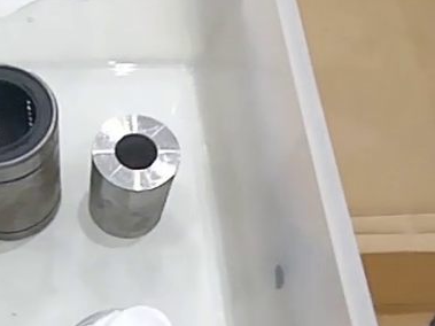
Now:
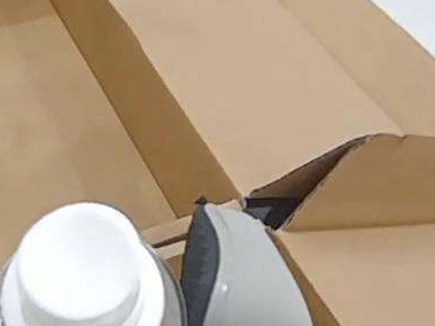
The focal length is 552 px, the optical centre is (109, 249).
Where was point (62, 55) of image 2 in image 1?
out of view
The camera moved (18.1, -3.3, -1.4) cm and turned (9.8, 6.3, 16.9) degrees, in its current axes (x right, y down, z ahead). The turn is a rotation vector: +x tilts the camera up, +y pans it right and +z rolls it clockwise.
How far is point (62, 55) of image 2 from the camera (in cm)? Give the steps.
In image 1: out of view, so can't triangulate
Depth ≈ 42.9 cm
